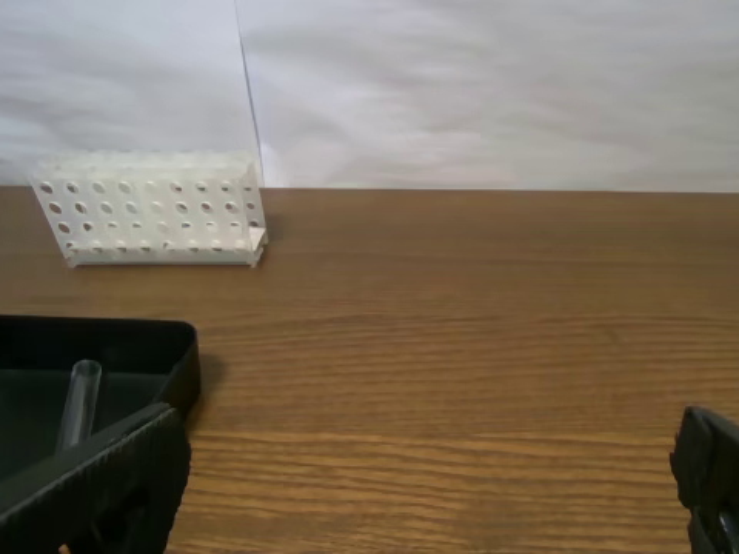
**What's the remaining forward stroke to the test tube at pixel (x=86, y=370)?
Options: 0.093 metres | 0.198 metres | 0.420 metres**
0.198 metres

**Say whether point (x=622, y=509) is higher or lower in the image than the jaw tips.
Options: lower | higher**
lower

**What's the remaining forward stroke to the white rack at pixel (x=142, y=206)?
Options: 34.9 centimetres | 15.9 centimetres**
34.9 centimetres

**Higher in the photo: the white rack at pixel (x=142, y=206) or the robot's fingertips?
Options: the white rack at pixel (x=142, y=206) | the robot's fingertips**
the white rack at pixel (x=142, y=206)

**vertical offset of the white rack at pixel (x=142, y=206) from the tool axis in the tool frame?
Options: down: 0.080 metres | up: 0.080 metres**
down: 0.080 metres

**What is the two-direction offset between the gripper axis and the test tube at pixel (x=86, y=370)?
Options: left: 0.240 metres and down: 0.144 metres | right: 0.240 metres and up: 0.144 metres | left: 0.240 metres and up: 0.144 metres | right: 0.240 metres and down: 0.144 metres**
left: 0.240 metres and down: 0.144 metres

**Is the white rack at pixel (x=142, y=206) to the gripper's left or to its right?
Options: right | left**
left

